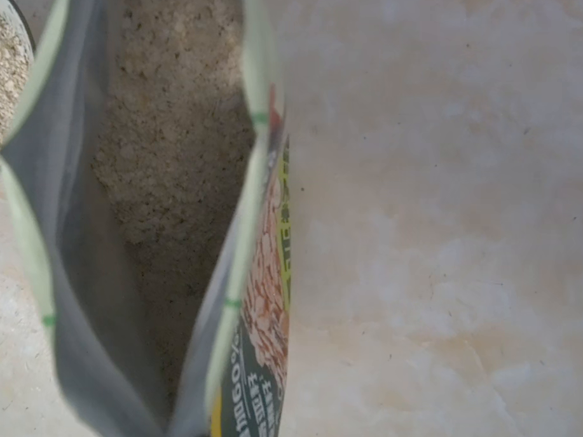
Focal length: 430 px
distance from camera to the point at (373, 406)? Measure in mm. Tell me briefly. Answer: I'd say 292mm.
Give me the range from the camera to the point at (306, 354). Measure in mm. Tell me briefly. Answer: 283mm or so.
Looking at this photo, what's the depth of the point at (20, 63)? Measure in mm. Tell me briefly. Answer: It's about 206mm away.
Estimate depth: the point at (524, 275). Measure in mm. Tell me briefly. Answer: Roughly 302mm.
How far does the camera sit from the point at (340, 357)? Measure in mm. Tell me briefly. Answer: Looks like 286mm.
